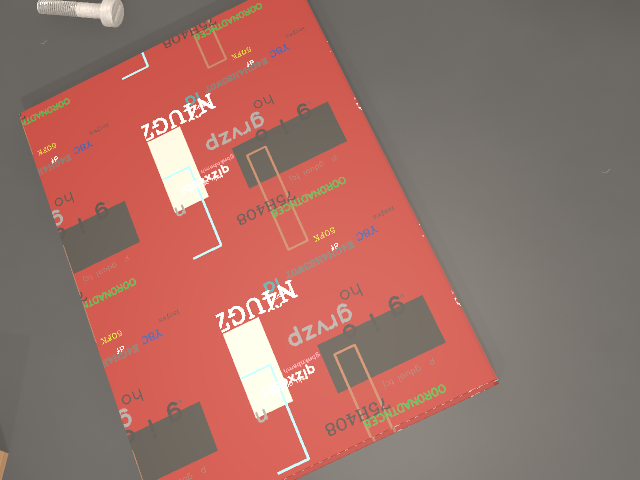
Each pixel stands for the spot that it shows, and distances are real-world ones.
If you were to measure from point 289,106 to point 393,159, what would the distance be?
57 mm

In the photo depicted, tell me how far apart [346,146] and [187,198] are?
79mm

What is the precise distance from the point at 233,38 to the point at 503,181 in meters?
0.154

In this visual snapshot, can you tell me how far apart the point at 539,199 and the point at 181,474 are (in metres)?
0.198

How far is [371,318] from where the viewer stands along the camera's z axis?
475 mm

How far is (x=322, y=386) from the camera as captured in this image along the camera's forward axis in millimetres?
469

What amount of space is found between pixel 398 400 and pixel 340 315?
0.152 feet

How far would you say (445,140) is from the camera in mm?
509

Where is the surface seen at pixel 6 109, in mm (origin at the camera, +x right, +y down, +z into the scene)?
(-164, -68, 571)

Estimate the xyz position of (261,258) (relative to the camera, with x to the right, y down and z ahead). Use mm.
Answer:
(-27, 8, 497)

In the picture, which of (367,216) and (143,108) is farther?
(143,108)

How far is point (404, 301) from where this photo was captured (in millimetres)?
475

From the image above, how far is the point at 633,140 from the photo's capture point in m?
0.489

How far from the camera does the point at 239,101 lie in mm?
529

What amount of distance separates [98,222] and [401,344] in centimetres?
16.0

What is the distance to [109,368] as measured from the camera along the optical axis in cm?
49.4

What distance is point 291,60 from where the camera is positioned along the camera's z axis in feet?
1.743

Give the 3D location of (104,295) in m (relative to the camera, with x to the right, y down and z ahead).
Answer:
(-0.100, 0.026, 0.508)

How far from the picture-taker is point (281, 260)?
1.622 feet

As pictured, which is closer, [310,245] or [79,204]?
[310,245]

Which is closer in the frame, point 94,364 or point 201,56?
point 94,364
